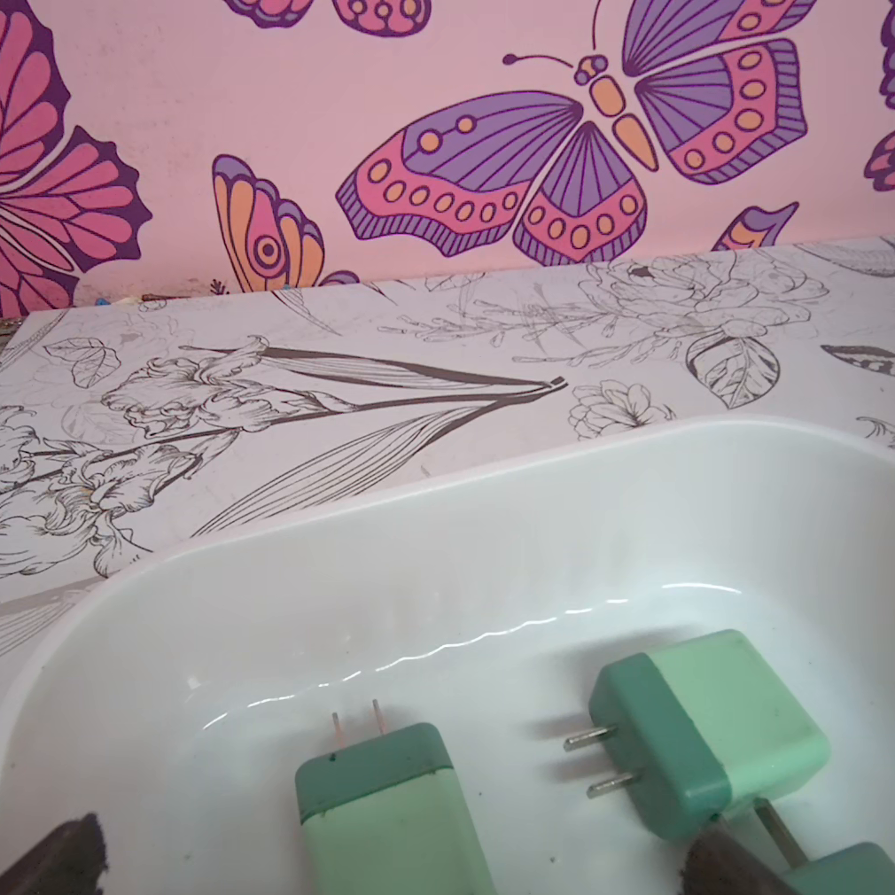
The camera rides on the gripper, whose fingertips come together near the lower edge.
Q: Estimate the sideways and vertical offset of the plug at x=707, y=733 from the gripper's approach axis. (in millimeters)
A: Right 82 mm / down 29 mm.
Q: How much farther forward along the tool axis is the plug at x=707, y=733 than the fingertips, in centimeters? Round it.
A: Approximately 5 cm.
